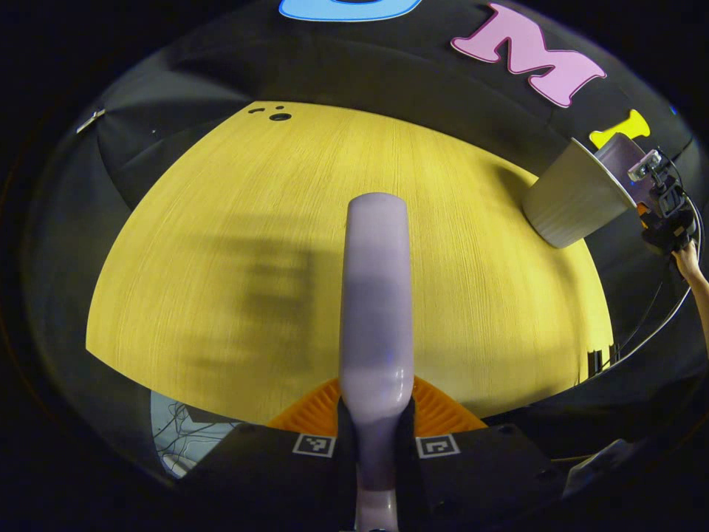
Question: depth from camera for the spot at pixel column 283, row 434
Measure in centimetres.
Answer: About 6.6 cm.

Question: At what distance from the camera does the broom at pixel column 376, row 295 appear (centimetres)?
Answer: About 11.5 cm.

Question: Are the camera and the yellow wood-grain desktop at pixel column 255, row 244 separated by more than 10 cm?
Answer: Yes.

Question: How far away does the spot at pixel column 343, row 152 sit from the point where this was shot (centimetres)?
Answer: About 40.9 cm.

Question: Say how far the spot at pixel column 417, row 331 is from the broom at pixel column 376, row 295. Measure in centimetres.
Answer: About 18.4 cm.

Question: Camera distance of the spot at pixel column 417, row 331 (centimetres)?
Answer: About 27.1 cm.

